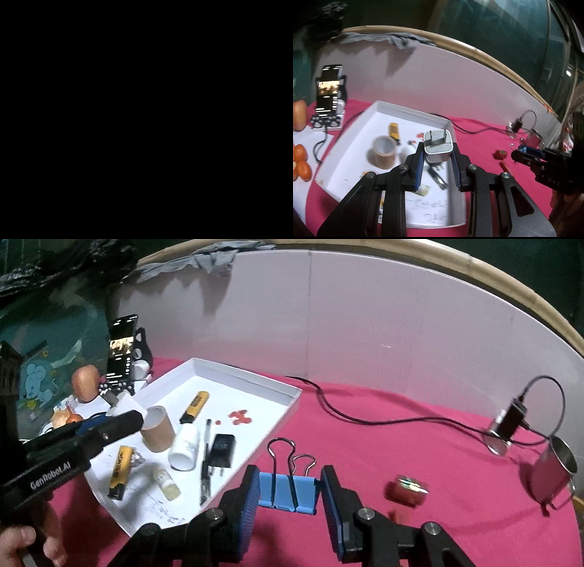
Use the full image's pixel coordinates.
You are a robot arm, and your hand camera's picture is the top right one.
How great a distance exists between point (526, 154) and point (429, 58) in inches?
14.39

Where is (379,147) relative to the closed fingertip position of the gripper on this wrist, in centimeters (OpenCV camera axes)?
(-10.8, 1.8, 5.7)

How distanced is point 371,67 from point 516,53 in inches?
33.82

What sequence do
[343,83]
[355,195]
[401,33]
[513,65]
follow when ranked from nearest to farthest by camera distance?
[355,195], [343,83], [401,33], [513,65]

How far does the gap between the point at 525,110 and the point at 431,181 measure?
72.8 cm

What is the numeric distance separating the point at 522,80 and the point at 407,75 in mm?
636

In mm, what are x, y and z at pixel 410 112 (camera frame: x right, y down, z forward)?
(-84, -22, 345)

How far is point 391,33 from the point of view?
0.265m

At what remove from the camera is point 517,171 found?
283 mm

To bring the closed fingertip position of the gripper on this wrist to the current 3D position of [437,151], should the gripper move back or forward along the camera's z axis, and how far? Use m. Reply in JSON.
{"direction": "back", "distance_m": 0.033}

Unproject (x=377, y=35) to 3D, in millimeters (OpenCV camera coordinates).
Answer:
(-195, -274, 249)

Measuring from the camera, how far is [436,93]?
405mm

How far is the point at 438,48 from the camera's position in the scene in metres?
0.318

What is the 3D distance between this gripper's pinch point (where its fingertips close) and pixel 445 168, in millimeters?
141

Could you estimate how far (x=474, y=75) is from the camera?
0.393m

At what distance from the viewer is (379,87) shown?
0.345m

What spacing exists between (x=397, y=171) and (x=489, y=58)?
1.660 ft

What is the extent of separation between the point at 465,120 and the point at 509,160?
25.0 cm

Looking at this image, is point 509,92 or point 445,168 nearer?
point 445,168

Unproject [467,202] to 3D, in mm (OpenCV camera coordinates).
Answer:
(62, 170, 178)

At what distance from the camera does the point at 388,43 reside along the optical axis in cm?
27.2

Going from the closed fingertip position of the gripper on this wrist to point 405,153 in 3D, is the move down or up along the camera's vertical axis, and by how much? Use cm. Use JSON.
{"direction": "down", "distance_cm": 4.5}

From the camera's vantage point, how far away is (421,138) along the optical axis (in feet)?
1.000

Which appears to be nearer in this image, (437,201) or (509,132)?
(437,201)

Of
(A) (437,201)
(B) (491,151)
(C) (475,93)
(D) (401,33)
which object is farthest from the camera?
(C) (475,93)

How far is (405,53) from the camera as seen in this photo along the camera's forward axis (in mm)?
305
